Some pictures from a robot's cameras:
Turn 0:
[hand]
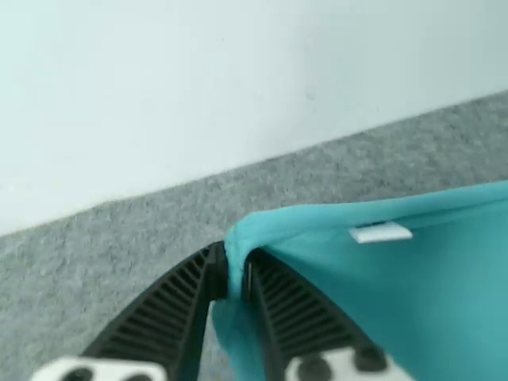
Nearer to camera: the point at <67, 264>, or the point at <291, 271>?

the point at <291, 271>

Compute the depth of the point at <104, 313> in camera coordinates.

about 22.1 centimeters

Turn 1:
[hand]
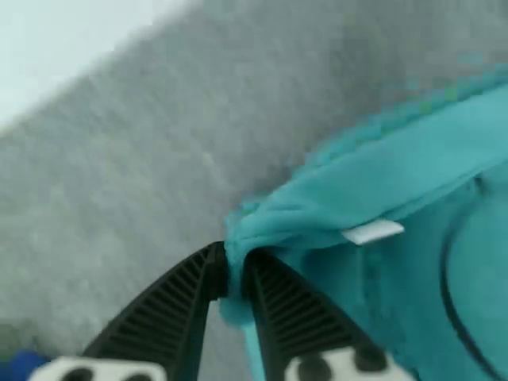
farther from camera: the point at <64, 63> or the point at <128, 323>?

the point at <64, 63>

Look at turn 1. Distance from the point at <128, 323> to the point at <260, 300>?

about 3.5 centimeters

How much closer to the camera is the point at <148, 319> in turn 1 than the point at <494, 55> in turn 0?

14.8 centimeters

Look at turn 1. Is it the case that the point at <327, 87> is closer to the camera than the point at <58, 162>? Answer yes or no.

yes

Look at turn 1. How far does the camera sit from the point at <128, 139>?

about 20.5 centimeters

